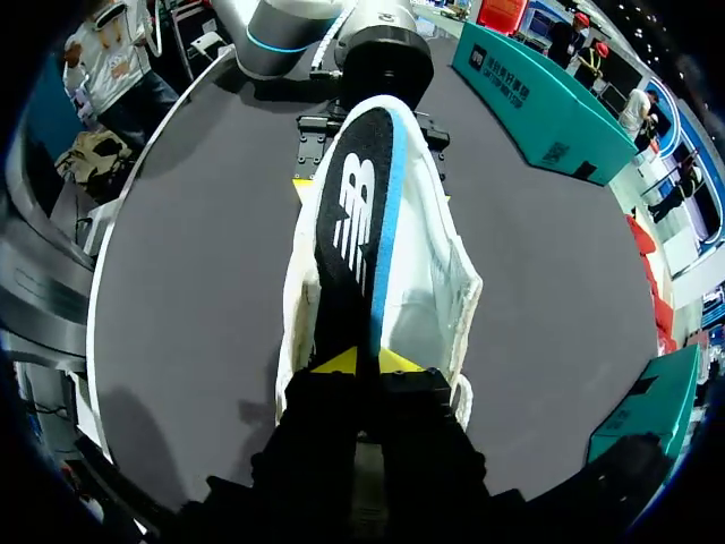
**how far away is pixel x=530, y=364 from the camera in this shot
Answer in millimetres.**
176 millimetres.

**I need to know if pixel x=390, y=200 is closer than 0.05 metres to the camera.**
No.

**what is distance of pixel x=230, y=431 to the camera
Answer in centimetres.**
13.6 centimetres.

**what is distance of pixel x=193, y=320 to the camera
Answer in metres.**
0.168 metres.

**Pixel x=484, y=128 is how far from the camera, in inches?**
12.1 inches.

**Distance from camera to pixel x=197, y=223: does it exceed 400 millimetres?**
No.

